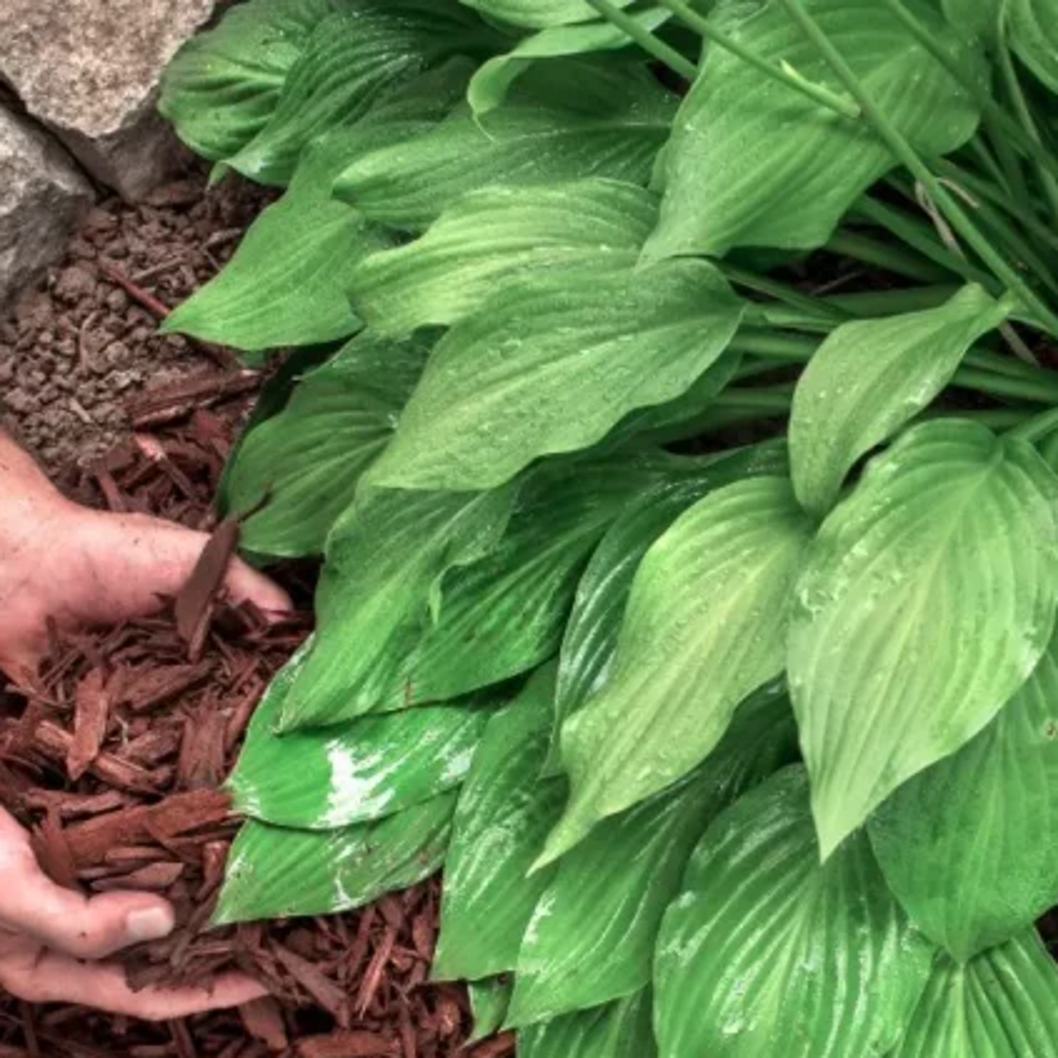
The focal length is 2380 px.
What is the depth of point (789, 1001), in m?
0.980
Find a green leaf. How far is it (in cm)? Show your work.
Position in the image: (921, 611)
Endpoints: (821, 841), (1001, 441)
Apparent size = √((1001 − 821)² + (841 − 441)²) = 439 px
Physical size ≈ 16.1 cm
Depth = focal length × physical size / apparent size = 2380 × 16.1 / 439 = 87.3 cm
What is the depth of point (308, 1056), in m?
1.055
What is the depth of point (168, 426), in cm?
118.1
